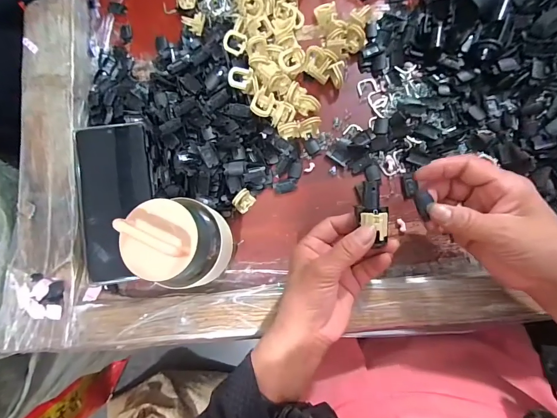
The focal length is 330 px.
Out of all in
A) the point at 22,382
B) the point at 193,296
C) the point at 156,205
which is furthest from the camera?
the point at 22,382

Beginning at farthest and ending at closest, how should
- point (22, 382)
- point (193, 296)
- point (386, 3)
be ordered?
point (22, 382)
point (386, 3)
point (193, 296)

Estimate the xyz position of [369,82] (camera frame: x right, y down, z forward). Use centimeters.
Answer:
(9.5, -13.5, 35.3)

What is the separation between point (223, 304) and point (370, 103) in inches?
10.09

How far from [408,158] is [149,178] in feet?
0.866

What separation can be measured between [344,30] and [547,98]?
0.659ft

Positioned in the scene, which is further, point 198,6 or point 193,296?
point 198,6

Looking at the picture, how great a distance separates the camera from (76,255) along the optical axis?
0.324 meters

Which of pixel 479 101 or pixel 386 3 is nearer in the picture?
pixel 479 101

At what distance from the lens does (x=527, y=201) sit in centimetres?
24.3

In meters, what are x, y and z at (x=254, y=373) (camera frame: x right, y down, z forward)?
(-0.020, 0.130, 0.258)

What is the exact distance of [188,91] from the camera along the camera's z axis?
1.093ft

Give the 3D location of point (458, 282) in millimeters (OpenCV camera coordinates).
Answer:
(161, 66, 305)

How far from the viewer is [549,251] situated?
23.1 centimetres

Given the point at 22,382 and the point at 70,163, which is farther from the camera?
the point at 22,382

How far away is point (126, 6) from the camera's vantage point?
392 mm

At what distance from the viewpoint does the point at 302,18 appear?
14.42 inches

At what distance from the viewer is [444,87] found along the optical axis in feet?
1.094

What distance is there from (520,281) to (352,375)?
0.560 ft

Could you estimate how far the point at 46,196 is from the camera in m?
0.327

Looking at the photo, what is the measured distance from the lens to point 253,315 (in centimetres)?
31.2

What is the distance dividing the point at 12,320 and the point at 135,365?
2.627ft

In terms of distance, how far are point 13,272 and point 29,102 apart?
0.184 metres
